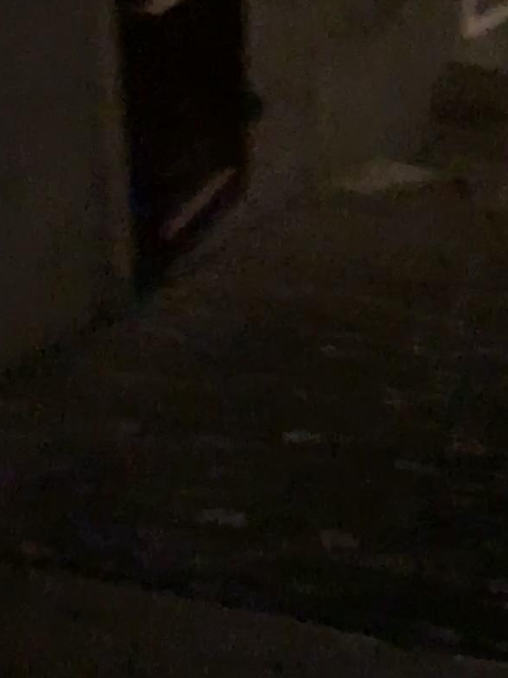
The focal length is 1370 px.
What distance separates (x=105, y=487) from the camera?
117 inches

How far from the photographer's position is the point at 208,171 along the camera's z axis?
182 inches

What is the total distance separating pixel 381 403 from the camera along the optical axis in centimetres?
355

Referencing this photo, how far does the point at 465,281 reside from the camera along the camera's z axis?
184 inches

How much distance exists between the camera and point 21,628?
7.59 ft

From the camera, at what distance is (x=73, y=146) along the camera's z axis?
3739 mm

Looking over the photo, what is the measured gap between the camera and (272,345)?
3925 millimetres

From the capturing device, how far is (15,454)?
3.12 m
